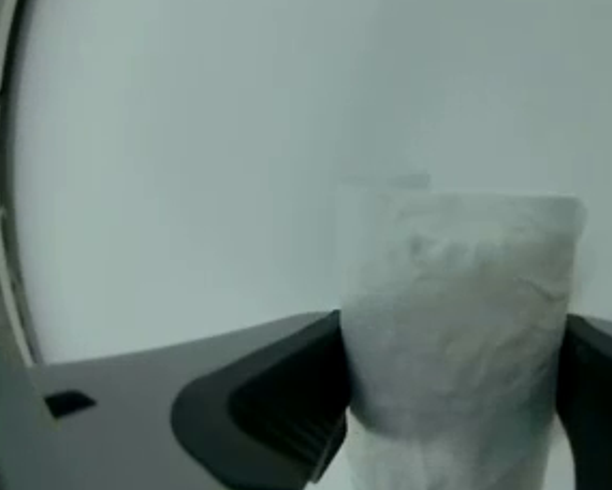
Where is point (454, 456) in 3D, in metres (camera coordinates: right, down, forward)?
(0.035, 0.062, 0.083)

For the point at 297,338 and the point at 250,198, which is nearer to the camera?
the point at 297,338

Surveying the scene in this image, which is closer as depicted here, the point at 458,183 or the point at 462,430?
the point at 462,430

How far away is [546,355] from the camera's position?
66 millimetres

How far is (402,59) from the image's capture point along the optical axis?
0.655 feet

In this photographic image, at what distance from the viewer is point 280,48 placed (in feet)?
0.867

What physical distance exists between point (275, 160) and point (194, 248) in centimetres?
16.5

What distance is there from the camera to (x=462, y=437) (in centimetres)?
7.9

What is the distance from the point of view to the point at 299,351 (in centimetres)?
7.9

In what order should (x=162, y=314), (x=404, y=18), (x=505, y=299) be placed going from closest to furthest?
(x=505, y=299) < (x=404, y=18) < (x=162, y=314)

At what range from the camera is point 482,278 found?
6.2 centimetres

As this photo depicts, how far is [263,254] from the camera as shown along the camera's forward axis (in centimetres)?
33.4

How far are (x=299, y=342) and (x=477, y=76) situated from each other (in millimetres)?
192

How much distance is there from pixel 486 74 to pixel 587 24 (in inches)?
3.01

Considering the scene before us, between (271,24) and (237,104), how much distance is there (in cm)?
8.2

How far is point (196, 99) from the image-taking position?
0.348 metres

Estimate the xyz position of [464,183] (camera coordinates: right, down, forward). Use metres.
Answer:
(0.105, -0.039, 0.199)

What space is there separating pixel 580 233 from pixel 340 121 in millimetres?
197

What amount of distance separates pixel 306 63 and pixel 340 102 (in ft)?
0.162

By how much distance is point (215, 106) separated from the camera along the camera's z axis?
1.084ft

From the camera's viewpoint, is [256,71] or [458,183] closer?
[458,183]

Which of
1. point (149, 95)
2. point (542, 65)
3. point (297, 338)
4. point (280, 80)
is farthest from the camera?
point (149, 95)

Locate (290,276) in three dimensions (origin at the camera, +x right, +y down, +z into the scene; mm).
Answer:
(-14, 28, 319)
